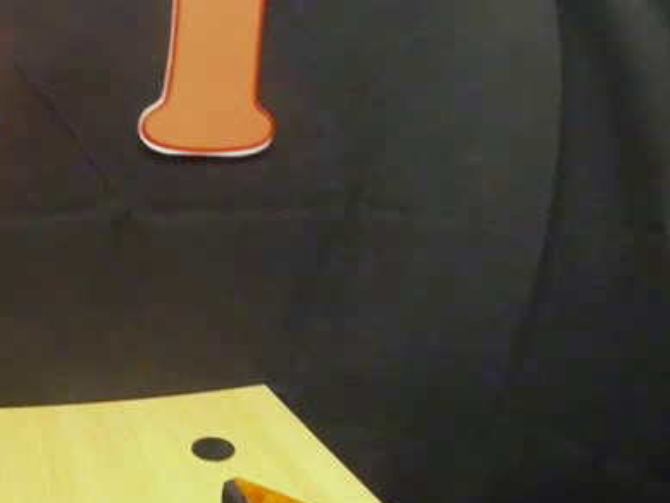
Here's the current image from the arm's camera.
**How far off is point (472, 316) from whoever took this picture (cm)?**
87.4cm

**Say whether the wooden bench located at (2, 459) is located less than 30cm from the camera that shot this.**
no

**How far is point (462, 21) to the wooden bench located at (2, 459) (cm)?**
86.1cm

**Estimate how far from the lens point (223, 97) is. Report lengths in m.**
0.566m

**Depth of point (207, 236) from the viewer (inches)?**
24.3in

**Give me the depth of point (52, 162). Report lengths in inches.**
19.3in

